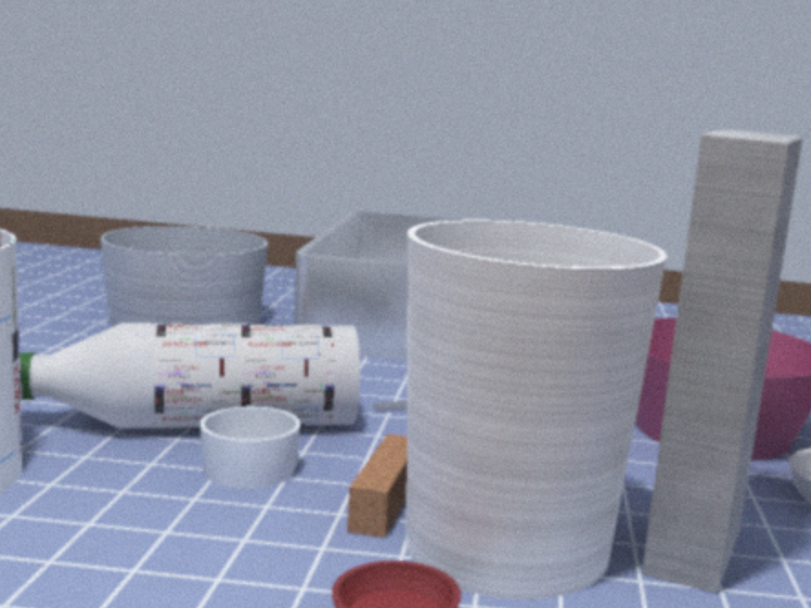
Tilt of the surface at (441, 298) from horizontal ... 87°
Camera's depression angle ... 14°
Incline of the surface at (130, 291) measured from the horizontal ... 85°
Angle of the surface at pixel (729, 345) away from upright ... 0°
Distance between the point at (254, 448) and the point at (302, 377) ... 8 centimetres
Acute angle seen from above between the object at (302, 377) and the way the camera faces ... 79°
